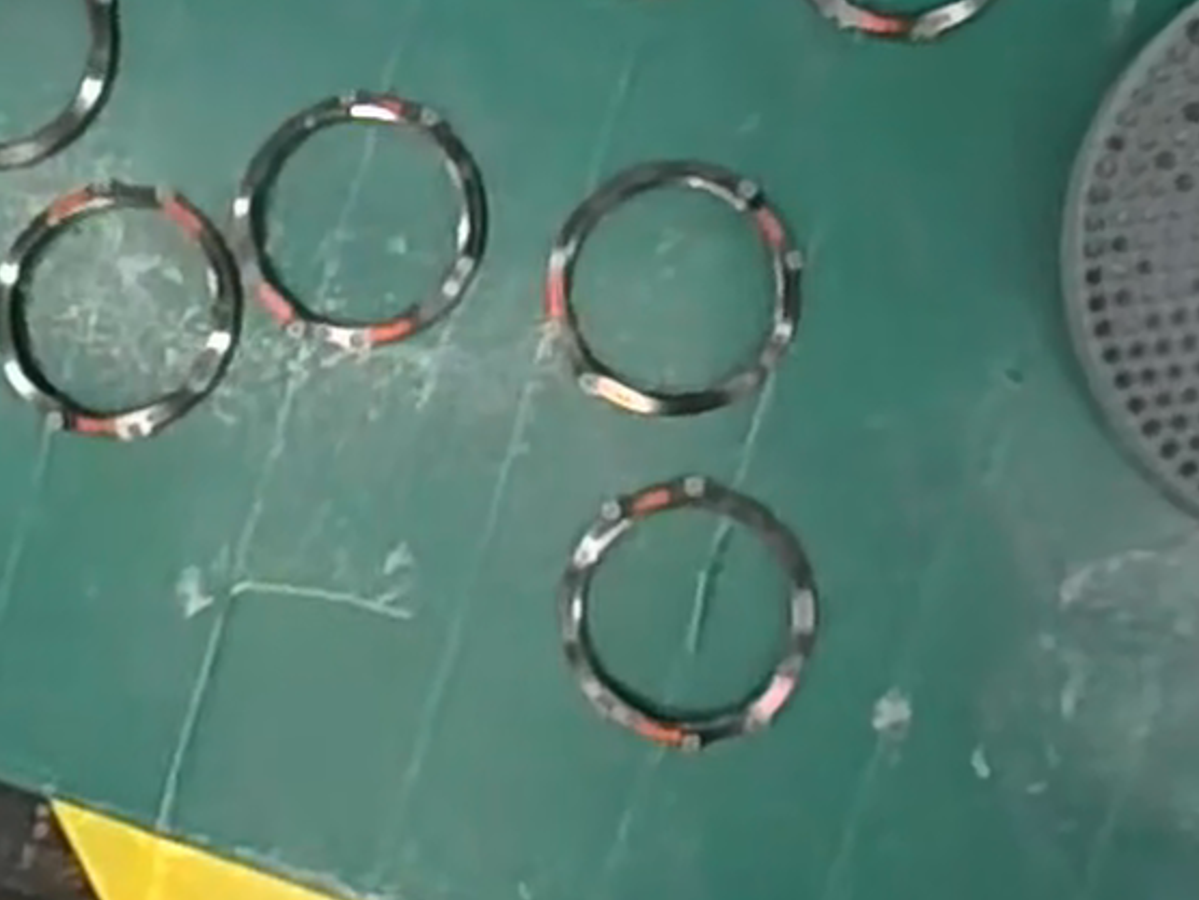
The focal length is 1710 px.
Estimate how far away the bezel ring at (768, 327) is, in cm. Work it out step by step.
Edge pixels: (668, 159), (668, 421)
Physical size ~ 5.0 cm
Size in the image = 421 - 159 = 262 px
Depth = focal length * physical size / size in the image = 1710 * 5.0 / 262 = 32.6 cm
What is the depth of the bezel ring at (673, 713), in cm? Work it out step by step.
Edge pixels: (690, 476), (690, 752)
Physical size ~ 5.2 cm
Size in the image = 752 - 476 = 276 px
Depth = focal length * physical size / size in the image = 1710 * 5.2 / 276 = 32.2 cm
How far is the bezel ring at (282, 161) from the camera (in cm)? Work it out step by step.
Edge pixels: (233, 221), (489, 221)
Physical size ~ 4.9 cm
Size in the image = 489 - 233 = 256 px
Depth = focal length * physical size / size in the image = 1710 * 4.9 / 256 = 32.7 cm
